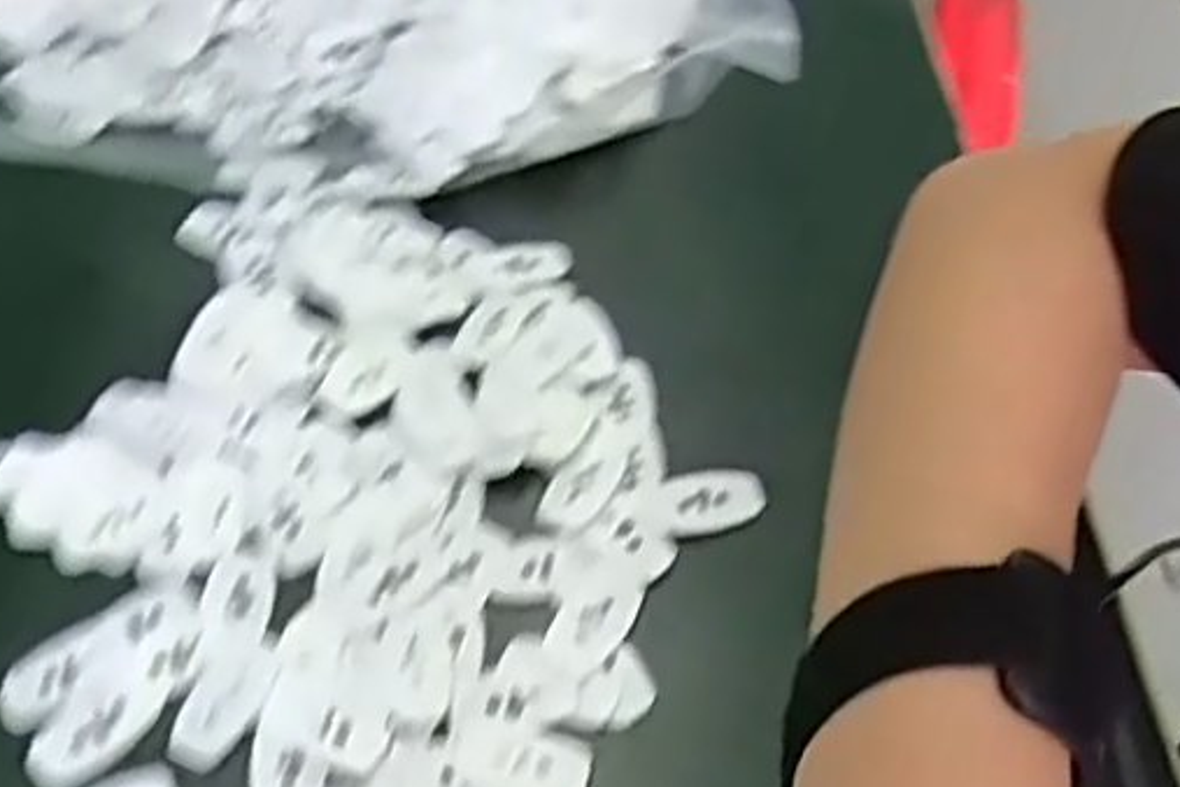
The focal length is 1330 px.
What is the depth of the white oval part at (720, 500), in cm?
35.2
